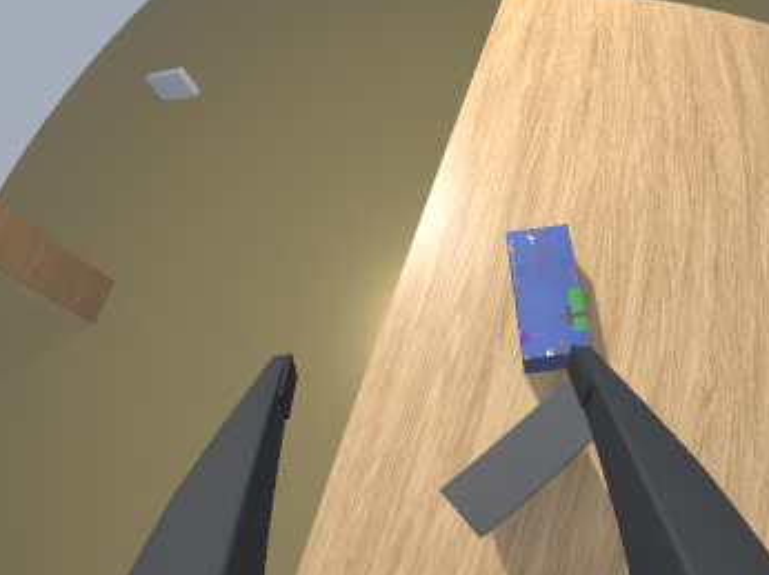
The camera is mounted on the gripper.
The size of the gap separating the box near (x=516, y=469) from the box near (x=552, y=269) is 4.7 cm.
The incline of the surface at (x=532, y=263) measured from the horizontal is 0 deg.
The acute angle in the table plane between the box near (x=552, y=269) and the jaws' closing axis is 90 deg.
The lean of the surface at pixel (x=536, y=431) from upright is 90 deg.
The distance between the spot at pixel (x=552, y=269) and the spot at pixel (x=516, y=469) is 22.7 cm.
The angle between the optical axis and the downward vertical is 31 deg.
